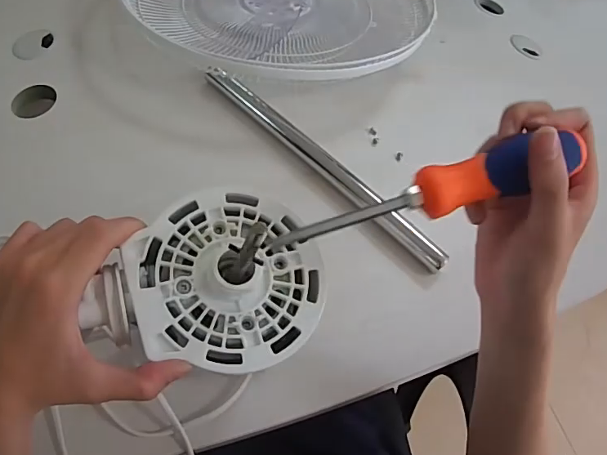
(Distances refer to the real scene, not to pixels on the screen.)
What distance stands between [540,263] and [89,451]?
1.158 ft

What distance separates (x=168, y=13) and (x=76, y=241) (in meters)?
0.472

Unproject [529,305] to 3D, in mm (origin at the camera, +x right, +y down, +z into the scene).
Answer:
(137, 47, 280)

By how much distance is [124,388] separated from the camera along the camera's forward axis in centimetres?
25.8

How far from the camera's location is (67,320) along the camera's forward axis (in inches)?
10.14

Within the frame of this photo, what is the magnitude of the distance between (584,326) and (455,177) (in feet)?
4.532

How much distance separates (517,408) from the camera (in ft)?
1.063

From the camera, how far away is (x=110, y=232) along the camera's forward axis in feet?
0.913

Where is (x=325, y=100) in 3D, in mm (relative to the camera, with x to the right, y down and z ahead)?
(27, -157, 610)

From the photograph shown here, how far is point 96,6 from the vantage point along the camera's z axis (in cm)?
64.8

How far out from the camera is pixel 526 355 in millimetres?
302

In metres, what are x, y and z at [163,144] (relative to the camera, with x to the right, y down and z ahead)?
(-0.154, -0.091, 0.534)

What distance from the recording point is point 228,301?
0.974ft

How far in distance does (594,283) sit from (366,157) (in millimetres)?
350

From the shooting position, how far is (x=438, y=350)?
478 mm

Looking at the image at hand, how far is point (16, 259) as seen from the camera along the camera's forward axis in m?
0.262
